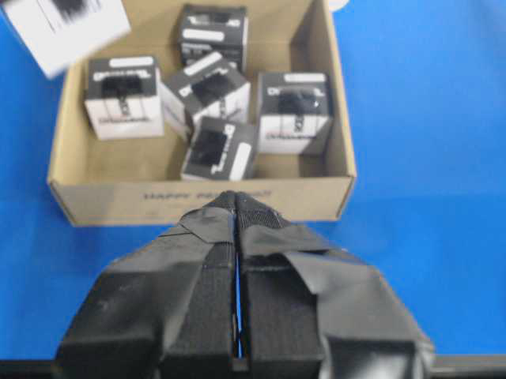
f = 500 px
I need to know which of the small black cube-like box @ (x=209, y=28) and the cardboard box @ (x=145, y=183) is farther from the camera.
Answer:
The small black cube-like box, by depth.
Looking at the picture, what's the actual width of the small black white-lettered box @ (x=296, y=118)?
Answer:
Somewhere near 2.2 inches.
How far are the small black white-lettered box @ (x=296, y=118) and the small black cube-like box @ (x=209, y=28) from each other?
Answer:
Around 4.6 inches, point to point.
